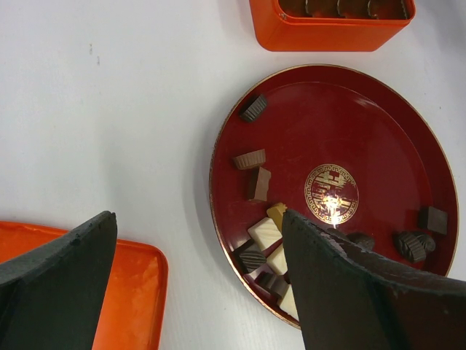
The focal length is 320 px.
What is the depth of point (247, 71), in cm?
37.6
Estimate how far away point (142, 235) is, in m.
0.313
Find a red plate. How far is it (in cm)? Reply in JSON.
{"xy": [337, 127], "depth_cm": 38.3}
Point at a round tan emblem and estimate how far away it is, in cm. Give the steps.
Location: (331, 189)
Edge pixels: (310, 172), (352, 215)
Span in pixels = √((352 − 310)² + (215 − 172)²) = 60 px
Physical span ≈ 6.9 cm
Distance = focal length × physical span / span in pixels = 320 × 6.9 / 60 = 36.8 cm
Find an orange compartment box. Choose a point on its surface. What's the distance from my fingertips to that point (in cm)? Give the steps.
Where the fingertips would meet: at (198, 215), depth ≈ 14.9 cm
Orange compartment box: at (286, 33), depth ≈ 35.7 cm
Forward = object depth − fingertip depth = 35.7 − 14.9 = 20.8 cm
Right of the fingertips ≈ 9.8 cm
Down from the fingertips ≈ -18.1 cm
Straight-line distance = √(forward² + right² + down²) = √(20.8² + 9.8² + (-18.1)²) = 29.3 cm
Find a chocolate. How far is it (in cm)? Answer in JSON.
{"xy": [432, 216], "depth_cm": 36.3}
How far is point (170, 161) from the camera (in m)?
0.335
